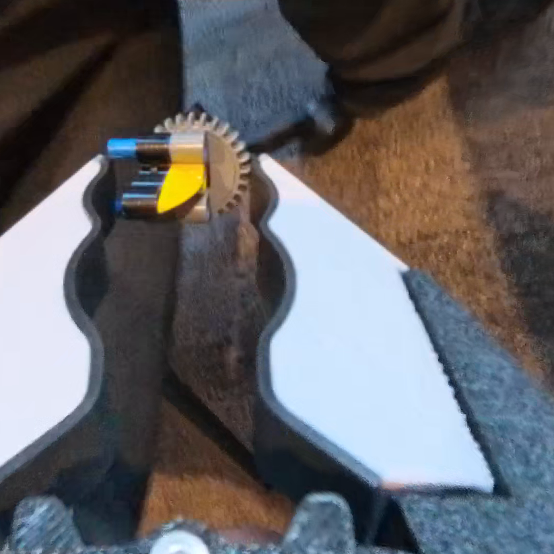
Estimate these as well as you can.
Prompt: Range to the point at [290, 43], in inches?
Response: Estimated at 29 in.

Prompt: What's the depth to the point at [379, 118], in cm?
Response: Close to 69 cm.

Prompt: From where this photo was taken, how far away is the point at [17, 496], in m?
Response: 0.06 m or so.

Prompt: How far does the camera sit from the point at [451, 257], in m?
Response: It's 0.66 m away.

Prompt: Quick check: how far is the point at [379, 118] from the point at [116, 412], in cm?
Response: Approximately 56 cm.

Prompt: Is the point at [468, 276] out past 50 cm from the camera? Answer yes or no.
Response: Yes.

